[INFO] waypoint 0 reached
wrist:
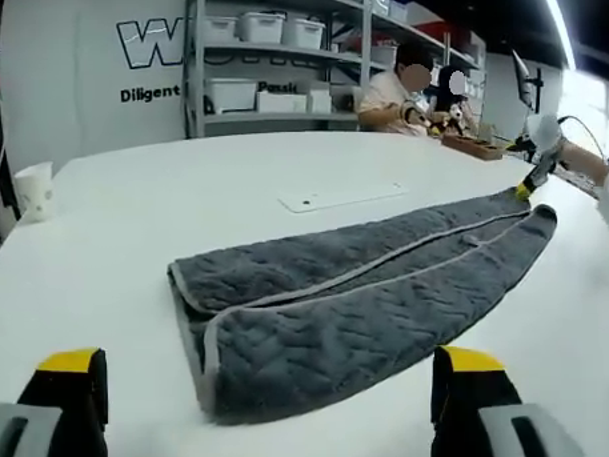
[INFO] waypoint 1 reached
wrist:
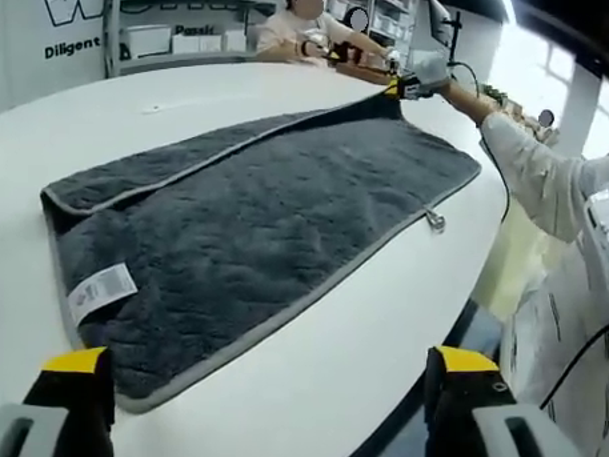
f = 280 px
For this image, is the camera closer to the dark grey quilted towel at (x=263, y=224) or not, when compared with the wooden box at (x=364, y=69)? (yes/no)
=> yes
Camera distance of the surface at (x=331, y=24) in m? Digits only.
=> 1.428
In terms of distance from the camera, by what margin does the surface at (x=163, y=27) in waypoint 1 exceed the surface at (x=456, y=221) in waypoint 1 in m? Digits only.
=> 1.354
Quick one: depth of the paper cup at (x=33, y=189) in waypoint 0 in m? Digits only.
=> 0.279
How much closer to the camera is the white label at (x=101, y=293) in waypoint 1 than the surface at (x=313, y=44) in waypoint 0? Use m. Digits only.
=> 1.828
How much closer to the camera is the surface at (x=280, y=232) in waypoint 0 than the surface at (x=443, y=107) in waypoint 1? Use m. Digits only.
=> 0.809
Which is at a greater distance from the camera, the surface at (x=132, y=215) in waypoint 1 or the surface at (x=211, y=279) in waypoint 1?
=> surface at (x=132, y=215) in waypoint 1
